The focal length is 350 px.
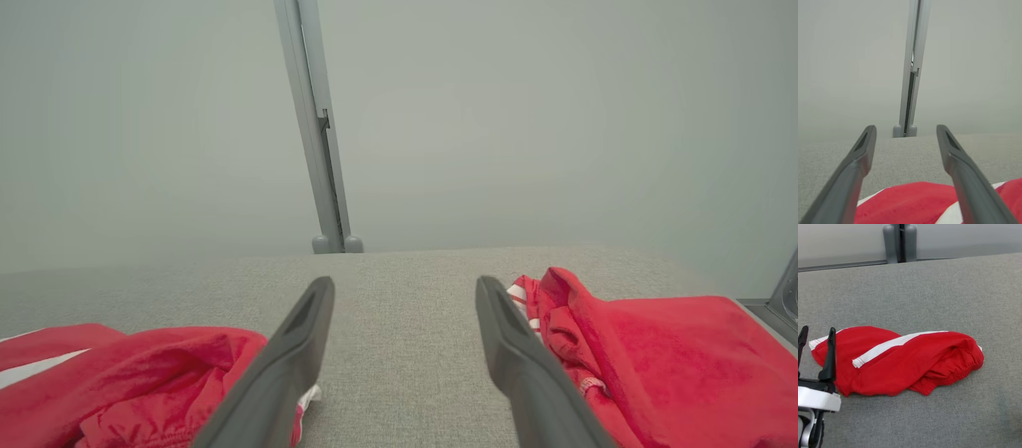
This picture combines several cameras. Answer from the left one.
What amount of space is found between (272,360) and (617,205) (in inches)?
31.63

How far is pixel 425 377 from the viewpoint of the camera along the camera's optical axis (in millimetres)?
250

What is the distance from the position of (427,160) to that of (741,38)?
0.558 metres

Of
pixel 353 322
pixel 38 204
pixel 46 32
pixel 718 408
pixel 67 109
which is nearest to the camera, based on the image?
pixel 718 408

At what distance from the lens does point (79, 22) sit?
24.78 inches

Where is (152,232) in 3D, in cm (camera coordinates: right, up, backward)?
(-58.0, -1.9, -81.0)

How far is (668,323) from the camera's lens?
9.43 inches

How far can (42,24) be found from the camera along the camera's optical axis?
63.1 cm

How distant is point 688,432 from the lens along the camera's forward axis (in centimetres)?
17.4

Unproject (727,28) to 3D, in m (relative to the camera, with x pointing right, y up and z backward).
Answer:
(0.537, 0.321, -0.576)

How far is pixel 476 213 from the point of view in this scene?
74.8cm

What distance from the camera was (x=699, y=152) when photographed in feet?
2.178

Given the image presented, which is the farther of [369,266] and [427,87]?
[427,87]

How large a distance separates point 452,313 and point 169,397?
22.3 centimetres

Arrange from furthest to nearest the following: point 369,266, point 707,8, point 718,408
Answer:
point 707,8
point 369,266
point 718,408

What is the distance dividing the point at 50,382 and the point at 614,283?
0.472 m

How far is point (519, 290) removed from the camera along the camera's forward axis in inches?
12.26

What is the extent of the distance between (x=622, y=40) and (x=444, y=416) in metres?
0.665

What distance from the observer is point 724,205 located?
0.703 metres

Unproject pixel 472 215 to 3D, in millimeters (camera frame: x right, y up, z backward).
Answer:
(152, 19, -748)

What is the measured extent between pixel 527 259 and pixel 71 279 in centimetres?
58.6

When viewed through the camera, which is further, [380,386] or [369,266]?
[369,266]

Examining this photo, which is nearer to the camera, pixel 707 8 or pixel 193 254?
pixel 707 8
